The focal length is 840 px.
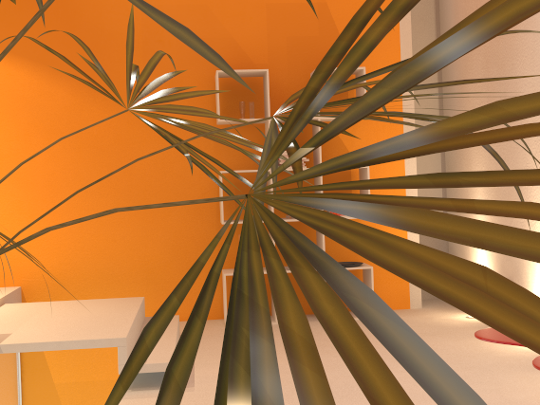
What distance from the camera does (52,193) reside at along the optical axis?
6.83 metres

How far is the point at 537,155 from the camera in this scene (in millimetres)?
5416

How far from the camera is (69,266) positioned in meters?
6.85

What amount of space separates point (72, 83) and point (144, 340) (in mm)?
6285

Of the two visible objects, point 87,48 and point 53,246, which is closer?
point 87,48

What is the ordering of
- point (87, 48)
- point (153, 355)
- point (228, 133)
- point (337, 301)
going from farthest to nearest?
point (153, 355) > point (228, 133) > point (87, 48) > point (337, 301)

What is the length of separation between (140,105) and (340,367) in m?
2.95

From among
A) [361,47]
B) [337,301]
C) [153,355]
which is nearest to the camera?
[337,301]

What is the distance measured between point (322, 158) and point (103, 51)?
1.99m

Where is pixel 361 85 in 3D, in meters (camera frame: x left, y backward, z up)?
(-0.21, -1.92, 0.27)

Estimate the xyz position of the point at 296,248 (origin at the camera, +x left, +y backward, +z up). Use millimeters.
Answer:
(-26, -818, -45)

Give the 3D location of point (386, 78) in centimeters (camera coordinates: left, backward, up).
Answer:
(-13, -91, 14)

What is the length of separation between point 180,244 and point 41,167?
4.21 ft

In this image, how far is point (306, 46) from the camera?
699 centimetres

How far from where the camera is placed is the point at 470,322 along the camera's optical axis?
6339 mm

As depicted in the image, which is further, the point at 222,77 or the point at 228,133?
the point at 222,77

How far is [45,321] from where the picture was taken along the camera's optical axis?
531 cm

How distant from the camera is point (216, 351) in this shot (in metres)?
5.65

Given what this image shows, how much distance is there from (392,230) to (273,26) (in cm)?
198

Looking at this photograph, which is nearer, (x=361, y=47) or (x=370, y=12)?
(x=361, y=47)

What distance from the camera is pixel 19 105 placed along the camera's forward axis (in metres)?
6.79

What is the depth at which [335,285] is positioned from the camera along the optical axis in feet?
2.60

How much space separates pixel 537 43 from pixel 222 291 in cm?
319
